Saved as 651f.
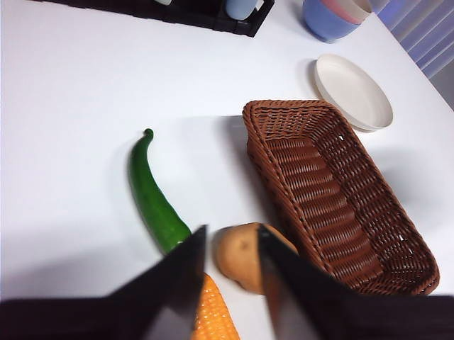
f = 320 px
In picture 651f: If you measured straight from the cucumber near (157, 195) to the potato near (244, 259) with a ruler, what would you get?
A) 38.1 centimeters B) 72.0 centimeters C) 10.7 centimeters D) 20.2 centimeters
C
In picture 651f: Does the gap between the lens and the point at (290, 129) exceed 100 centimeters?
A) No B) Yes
A
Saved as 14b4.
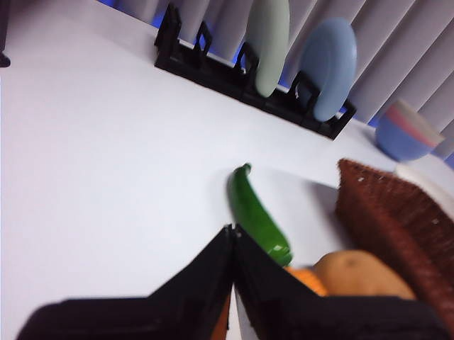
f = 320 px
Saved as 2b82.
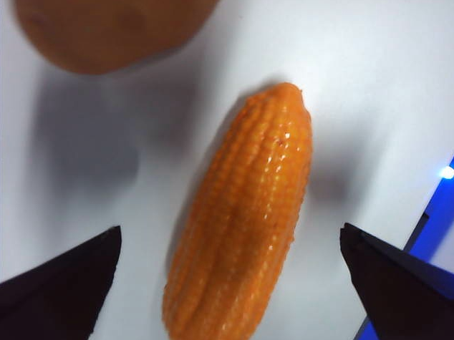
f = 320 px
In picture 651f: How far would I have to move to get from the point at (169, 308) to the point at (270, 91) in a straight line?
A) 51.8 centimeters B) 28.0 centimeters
A
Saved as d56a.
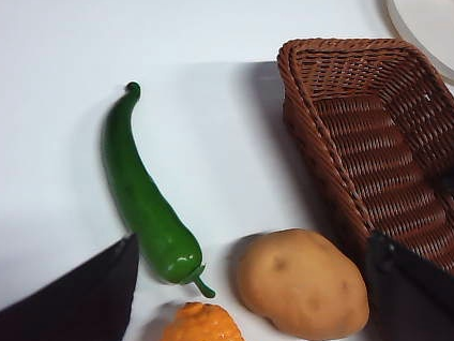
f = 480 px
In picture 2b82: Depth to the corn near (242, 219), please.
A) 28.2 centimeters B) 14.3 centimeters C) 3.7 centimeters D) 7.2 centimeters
B
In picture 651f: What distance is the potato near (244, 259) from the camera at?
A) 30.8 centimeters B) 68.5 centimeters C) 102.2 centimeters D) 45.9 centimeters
A
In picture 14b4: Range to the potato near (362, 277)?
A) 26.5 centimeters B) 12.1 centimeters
A
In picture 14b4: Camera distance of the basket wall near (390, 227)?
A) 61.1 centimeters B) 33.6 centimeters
B
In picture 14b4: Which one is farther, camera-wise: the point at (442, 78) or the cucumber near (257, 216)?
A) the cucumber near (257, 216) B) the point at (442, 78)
B
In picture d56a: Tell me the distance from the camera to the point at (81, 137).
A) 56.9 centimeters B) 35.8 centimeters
B
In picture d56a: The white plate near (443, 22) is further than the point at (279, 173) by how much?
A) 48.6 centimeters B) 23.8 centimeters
B
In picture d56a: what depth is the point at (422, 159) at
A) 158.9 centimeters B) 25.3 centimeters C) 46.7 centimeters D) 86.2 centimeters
C
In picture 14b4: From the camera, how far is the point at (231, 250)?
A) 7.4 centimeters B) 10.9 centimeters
B
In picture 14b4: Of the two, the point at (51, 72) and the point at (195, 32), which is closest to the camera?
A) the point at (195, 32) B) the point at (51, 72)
B
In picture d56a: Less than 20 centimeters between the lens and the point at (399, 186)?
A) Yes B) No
B
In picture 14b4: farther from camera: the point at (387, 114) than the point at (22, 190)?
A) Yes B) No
A
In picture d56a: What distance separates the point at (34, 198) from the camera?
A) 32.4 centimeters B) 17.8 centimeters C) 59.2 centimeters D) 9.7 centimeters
A
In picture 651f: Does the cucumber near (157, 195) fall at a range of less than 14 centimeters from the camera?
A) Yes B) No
B
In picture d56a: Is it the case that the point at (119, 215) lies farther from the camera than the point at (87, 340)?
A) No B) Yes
B
